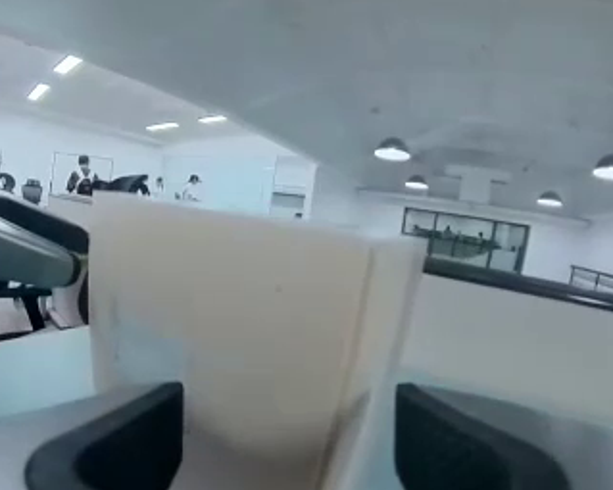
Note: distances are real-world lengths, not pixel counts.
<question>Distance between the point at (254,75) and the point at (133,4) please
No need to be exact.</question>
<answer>1.6 m.</answer>
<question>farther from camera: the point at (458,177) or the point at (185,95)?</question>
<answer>The point at (458,177).</answer>
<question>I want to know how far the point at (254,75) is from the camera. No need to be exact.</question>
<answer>3.2 m.</answer>
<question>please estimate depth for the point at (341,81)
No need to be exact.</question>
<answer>4.2 m.</answer>
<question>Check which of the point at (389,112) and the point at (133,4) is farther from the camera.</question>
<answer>The point at (389,112).</answer>
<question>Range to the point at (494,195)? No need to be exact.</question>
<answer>5.9 m.</answer>
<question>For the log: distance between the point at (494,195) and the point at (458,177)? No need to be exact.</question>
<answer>0.9 m.</answer>
